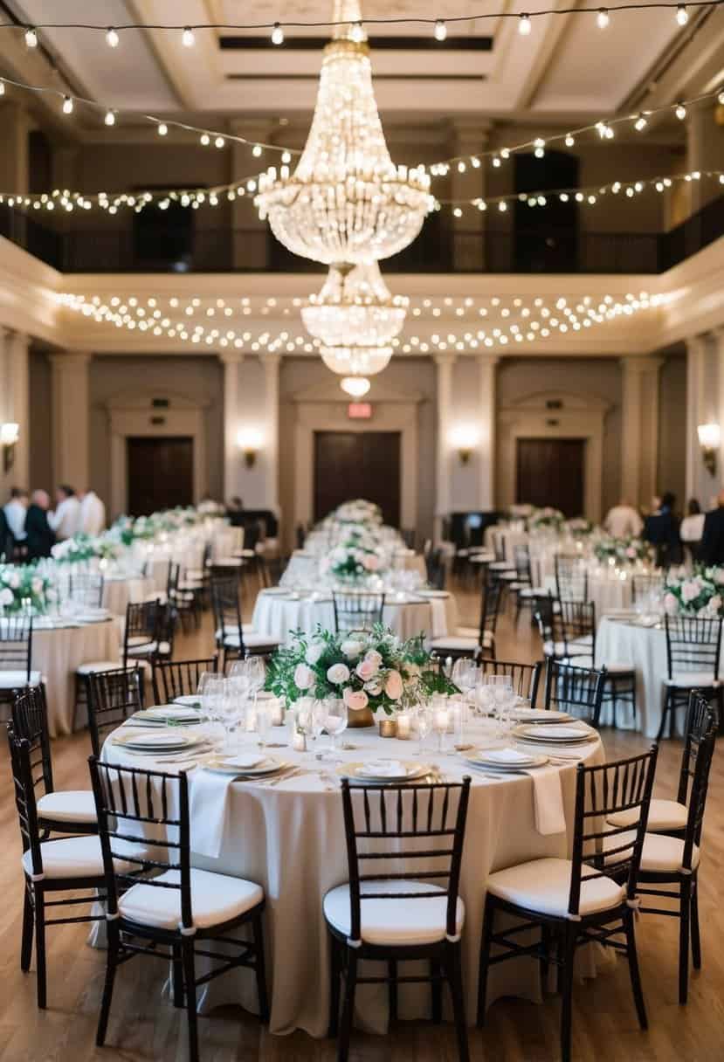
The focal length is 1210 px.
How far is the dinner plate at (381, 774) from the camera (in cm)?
409.8
